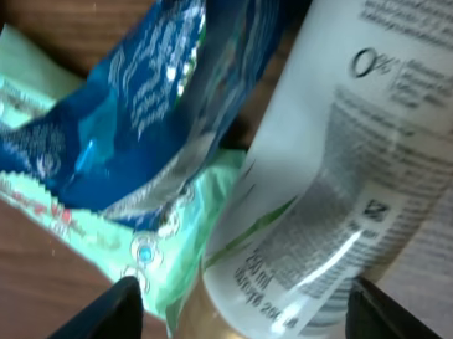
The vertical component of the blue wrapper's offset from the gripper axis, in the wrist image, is 2.9 cm up.
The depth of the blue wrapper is 10.5 cm.
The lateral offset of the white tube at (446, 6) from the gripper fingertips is 3.5 cm right.
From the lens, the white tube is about 6.7 cm away.
